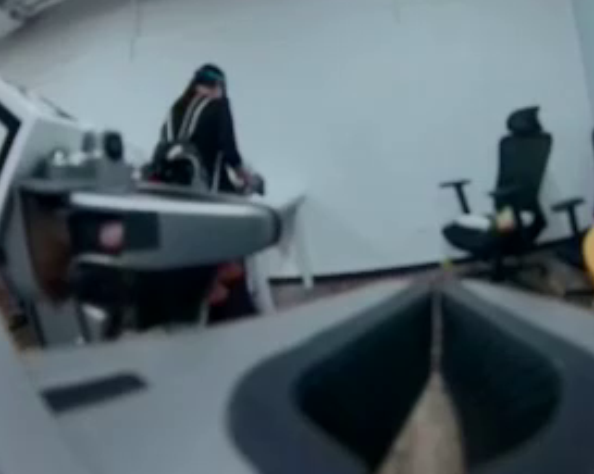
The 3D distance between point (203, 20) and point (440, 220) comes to 8.5 feet.
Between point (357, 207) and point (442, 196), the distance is 2.2 feet.
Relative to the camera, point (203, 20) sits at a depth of 8.4 feet.
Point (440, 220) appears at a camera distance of 7.7 feet.
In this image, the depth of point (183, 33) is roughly 8.7 feet.
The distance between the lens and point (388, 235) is 8.2 feet.
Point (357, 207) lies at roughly 8.3 feet from the camera.
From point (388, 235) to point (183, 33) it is 8.1 feet.
